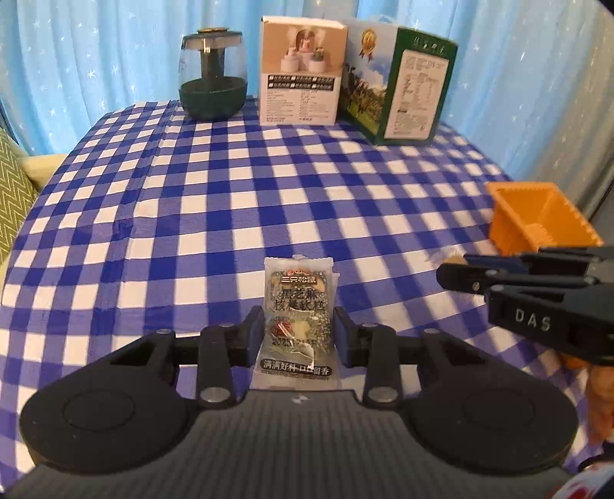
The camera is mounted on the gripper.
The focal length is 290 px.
I want to know how far the spot at (55, 261) is from the camera. Answer in centimeters. ~22.7 centimetres
The spot at (428, 323) is how far from the camera, in centimeters? ~22.9 centimetres
With the spot at (190, 232) as zero, what's the depth of the spot at (508, 160), in centimeters? ~47.8 centimetres
What's the depth to the spot at (500, 228), in centimeters? ~28.5 centimetres
